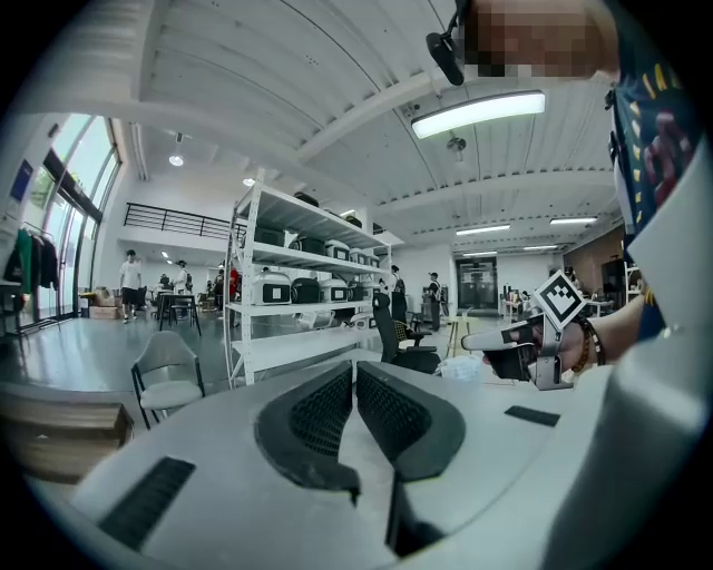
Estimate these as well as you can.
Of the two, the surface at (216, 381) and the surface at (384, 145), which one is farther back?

The surface at (384, 145).

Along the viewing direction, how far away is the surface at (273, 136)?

1.42 m.

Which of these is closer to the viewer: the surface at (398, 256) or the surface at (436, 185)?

The surface at (436, 185).

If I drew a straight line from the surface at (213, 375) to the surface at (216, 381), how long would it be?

0.13 m.

